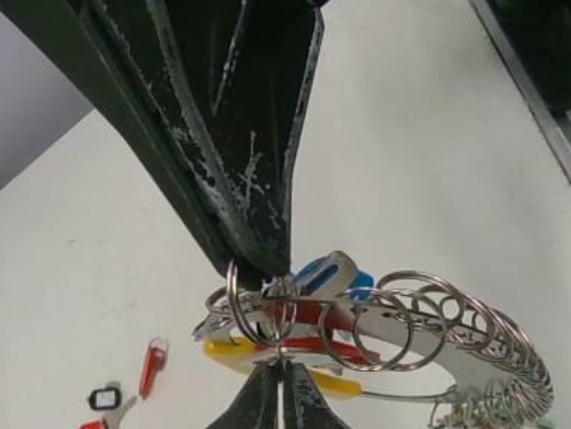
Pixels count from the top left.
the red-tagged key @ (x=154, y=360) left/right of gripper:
Left
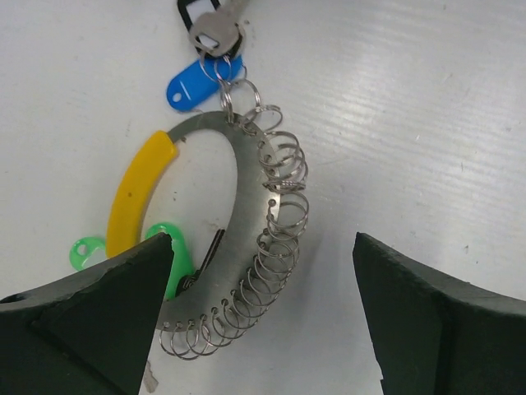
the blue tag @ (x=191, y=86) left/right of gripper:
Left
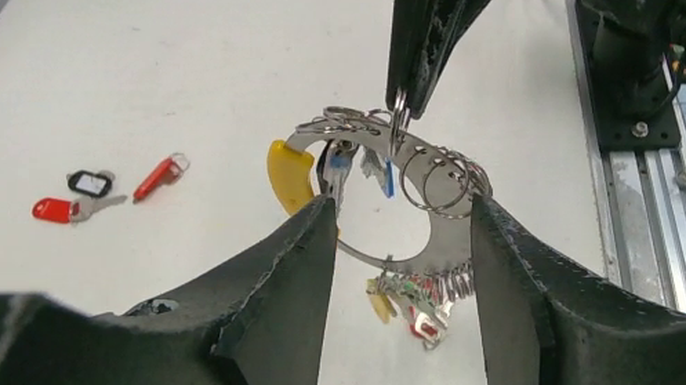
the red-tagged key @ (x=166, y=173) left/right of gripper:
Left
